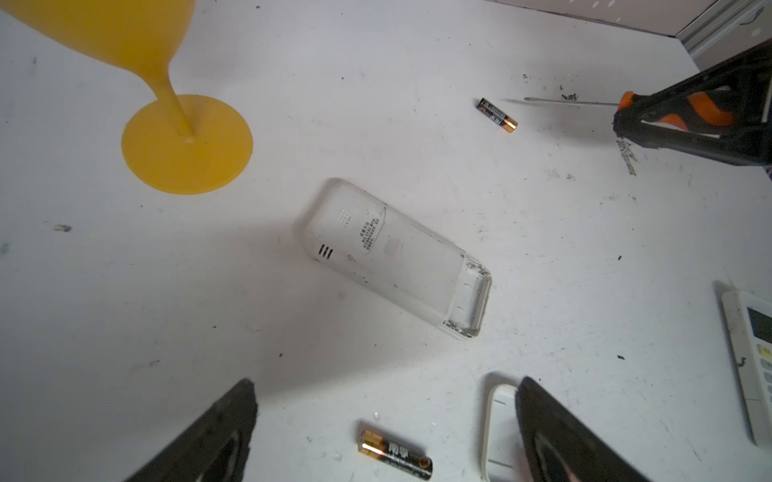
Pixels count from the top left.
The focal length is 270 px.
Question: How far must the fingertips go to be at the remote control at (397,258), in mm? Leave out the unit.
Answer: 93

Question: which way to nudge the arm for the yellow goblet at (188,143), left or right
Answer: left

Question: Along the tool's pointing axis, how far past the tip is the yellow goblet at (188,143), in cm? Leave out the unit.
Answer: 12.5

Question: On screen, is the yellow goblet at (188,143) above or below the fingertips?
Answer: above

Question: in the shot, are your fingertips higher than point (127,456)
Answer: yes

